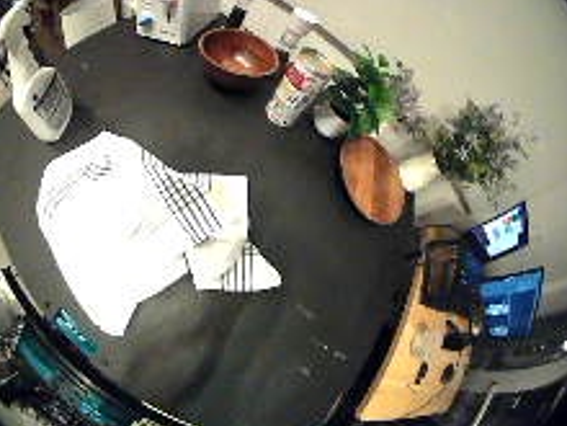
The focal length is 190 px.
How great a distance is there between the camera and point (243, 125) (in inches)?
15.39

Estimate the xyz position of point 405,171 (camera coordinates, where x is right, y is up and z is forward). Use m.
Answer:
(0.381, 0.120, 0.536)

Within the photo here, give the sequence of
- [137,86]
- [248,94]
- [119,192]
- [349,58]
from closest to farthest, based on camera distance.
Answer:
[119,192] → [137,86] → [248,94] → [349,58]

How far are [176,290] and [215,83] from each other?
0.44 metres

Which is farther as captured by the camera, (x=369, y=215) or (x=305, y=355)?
(x=369, y=215)

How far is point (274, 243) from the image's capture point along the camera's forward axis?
36.6 centimetres

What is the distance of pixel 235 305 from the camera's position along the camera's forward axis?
0.31 meters

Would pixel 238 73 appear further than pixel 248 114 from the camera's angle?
No

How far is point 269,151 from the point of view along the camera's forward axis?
0.41 meters

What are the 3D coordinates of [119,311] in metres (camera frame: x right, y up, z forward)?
(-0.239, -0.154, 0.212)

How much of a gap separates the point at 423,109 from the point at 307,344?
698mm

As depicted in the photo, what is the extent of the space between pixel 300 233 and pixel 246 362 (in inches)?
10.47

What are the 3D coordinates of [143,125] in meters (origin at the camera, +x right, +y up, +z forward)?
(-0.269, 0.164, 0.291)

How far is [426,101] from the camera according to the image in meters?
0.44

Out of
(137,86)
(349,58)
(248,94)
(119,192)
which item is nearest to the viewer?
(119,192)

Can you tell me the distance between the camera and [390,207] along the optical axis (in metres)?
0.51

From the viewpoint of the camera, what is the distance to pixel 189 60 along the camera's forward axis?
361 millimetres

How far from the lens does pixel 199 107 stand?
352 mm

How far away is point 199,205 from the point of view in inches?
9.79

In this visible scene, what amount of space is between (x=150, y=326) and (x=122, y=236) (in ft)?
0.49

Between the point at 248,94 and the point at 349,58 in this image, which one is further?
the point at 349,58

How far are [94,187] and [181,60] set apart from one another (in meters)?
0.37

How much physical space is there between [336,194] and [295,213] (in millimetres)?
131
